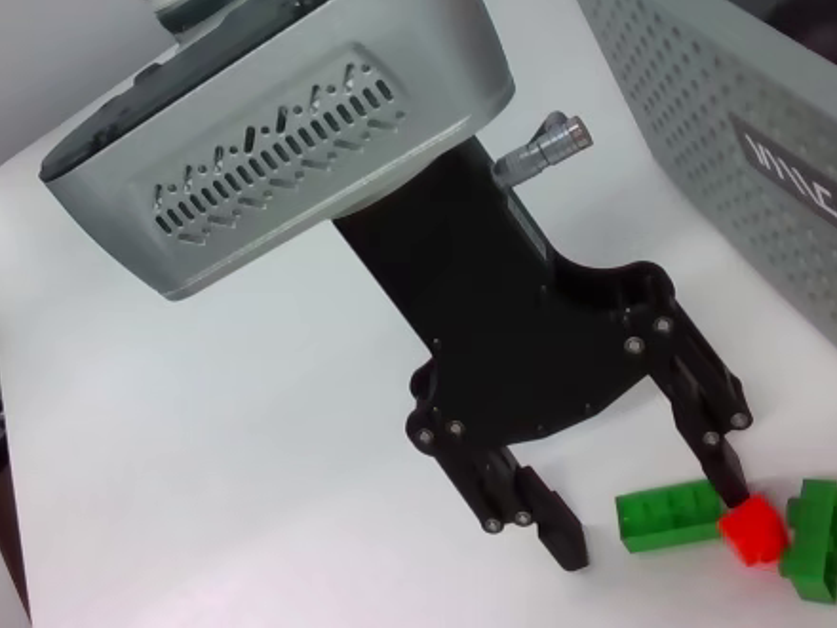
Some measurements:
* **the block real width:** 1.7 cm
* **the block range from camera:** 33.7 cm
